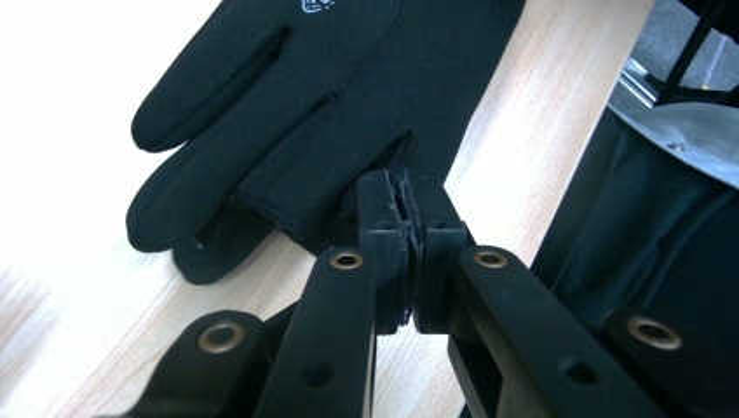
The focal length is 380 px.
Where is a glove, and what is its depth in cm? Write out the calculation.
Location: (319, 87)
Edges: (133, 133), (462, 133)
Size in the image = 462 - 133 = 329 px
Actual size ≈ 13.2 cm
Distance from the camera = focal length × actual size / size in the image = 380 × 13.2 / 329 = 15.2 cm
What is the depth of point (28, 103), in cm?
15.0
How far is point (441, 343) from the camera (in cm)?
17.7
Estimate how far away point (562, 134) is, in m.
0.213
